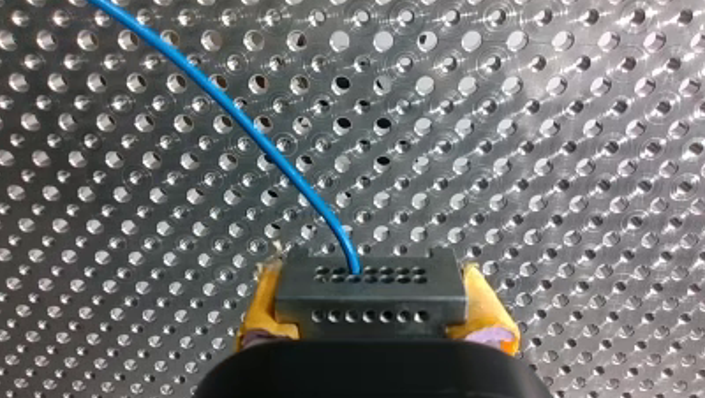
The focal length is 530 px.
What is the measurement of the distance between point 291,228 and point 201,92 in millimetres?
84

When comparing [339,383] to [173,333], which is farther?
[173,333]

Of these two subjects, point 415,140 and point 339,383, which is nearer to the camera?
point 339,383

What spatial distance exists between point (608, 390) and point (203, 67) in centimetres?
29.8

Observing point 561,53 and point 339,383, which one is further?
point 561,53

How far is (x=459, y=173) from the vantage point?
0.270 meters

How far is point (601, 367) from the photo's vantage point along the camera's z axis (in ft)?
1.036

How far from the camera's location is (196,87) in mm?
262

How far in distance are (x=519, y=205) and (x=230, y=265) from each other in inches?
6.44

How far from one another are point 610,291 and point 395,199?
13.1cm

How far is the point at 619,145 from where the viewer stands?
257 mm

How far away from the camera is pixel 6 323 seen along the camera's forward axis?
33.6cm

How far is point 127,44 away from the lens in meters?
0.258

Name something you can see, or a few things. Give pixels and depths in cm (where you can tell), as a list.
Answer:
- blue cable (221,101)
- grey connector (369,294): 11.4 cm

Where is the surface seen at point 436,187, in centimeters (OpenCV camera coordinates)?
(4.3, -0.6, 27.4)

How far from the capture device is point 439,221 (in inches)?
11.18

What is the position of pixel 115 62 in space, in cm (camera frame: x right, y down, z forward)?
(-11.6, -6.7, 26.4)

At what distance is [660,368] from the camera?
1.021 feet
